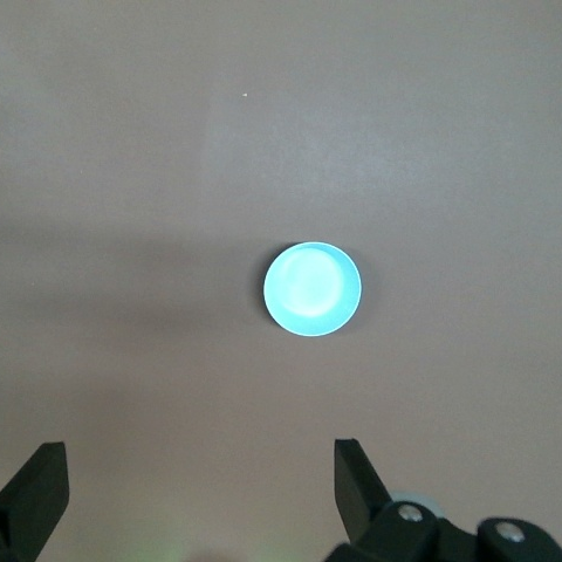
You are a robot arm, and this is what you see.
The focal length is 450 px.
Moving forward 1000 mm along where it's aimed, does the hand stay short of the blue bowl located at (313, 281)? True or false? False
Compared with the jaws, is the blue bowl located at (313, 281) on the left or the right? Right
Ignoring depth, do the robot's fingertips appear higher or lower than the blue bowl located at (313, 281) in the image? Lower
